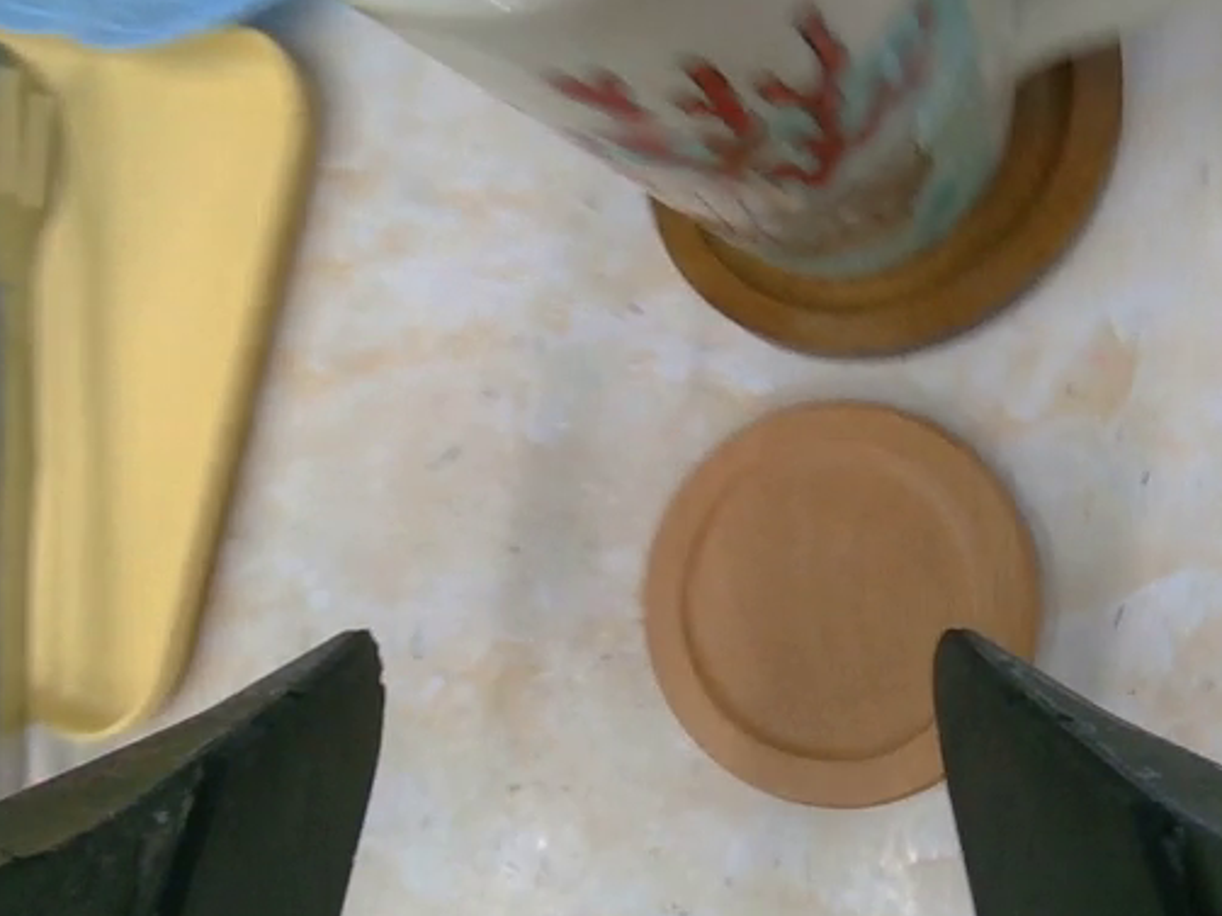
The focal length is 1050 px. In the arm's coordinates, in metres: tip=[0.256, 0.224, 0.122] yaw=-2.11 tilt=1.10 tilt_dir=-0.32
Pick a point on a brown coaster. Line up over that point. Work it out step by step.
Brown coaster: at (846, 547)
Going straight down, the gripper lands at: (832, 673)
Gap right in the picture ≈ 0.004 m
Gap up in the picture ≈ 0.028 m
Picture right, in the arm's axes = (cos(yaw), sin(yaw)) = (cos(-2.11), sin(-2.11)) = (-0.513, -0.858)
Picture up, in the arm's axes = (-sin(yaw), cos(yaw)) = (0.858, -0.513)
Move = gap right × picture right + gap up × picture up = 0.004 × (-0.513, -0.858) + 0.028 × (0.858, -0.513) = (0.022, -0.018) m
Target = tip + move = (0.256, 0.224) + (0.022, -0.018) = (0.278, 0.206) m
Length of the move = √(0.022² + (-0.018)²) = 0.028 m
Lined up to begin with (within 0.02 m)? 0.028 ≥ 0.02, so no
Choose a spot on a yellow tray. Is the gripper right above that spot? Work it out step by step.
Yellow tray: at (173, 227)
Going straight down, the gripper lands at: (832, 673)
Gap right in the picture ≈ -0.207 m
Gap up in the picture ≈ 0.142 m
Picture right, in the arm's axes = (cos(yaw), sin(yaw)) = (cos(-2.11), sin(-2.11)) = (-0.513, -0.858)
Picture up, in the arm's axes = (-sin(yaw), cos(yaw)) = (0.858, -0.513)
Move = gap right × picture right + gap up × picture up = -0.207 × (-0.513, -0.858) + 0.142 × (0.858, -0.513) = (0.228, 0.105) m
Target = tip + move = (0.256, 0.224) + (0.228, 0.105) = (0.484, 0.329) m
Length of the move = √(0.228² + 0.105²) = 0.251 m
Lined up (within 0.02 m)? 0.251 ≥ 0.02, so no
